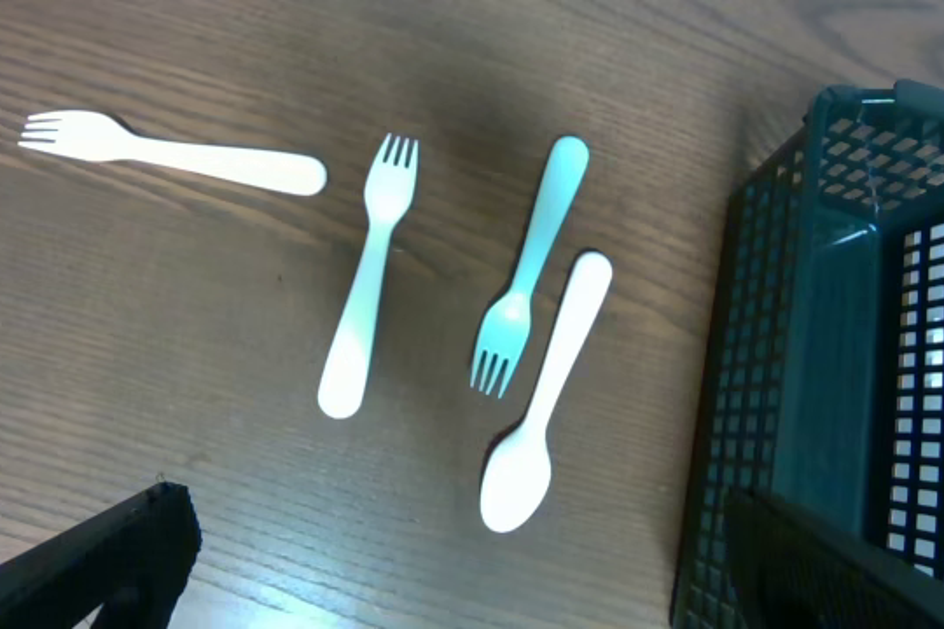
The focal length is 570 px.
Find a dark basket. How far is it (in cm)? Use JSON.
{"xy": [855, 404], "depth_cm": 32.7}
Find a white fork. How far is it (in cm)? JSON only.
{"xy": [74, 133], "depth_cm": 29.8}
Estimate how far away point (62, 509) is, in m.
0.27
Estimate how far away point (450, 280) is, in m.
0.31
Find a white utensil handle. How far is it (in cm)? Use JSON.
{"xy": [280, 172], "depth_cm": 30.8}
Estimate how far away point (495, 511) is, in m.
0.29
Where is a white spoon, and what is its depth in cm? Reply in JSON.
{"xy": [516, 472], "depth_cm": 29.3}
